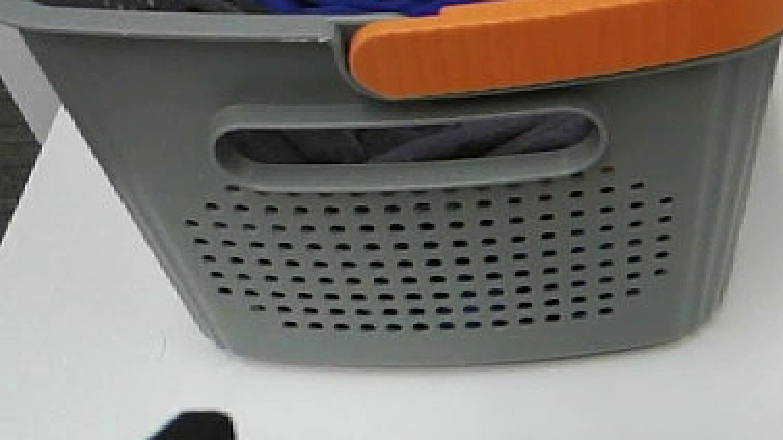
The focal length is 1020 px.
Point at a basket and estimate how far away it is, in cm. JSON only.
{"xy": [586, 248], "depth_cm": 36.2}
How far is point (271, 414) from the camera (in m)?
0.417
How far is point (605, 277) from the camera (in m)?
0.380
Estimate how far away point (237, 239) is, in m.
0.358
